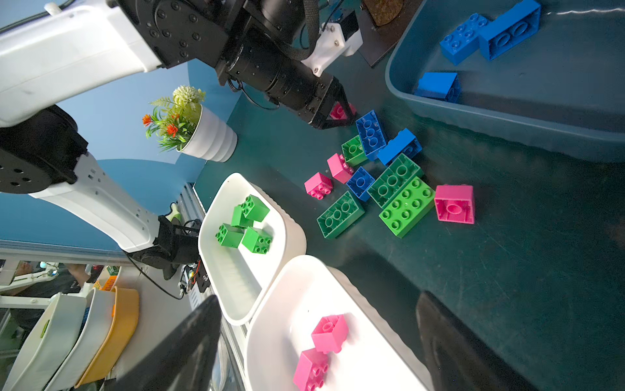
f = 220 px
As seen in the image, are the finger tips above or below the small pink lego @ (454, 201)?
below
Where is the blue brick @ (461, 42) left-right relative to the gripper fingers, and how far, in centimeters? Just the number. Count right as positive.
+18.6
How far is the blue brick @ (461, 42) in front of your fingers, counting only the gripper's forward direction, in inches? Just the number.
9.9
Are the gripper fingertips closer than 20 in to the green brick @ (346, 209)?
yep
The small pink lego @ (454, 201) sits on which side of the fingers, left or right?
right
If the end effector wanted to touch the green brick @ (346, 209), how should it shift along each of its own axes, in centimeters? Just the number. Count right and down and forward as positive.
+4.8, +8.6, +19.7
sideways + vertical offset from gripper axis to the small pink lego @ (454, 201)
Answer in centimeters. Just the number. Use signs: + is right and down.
+14.2, +2.9
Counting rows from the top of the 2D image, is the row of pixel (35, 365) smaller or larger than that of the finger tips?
larger
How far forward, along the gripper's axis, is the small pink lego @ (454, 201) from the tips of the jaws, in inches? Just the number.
4.8
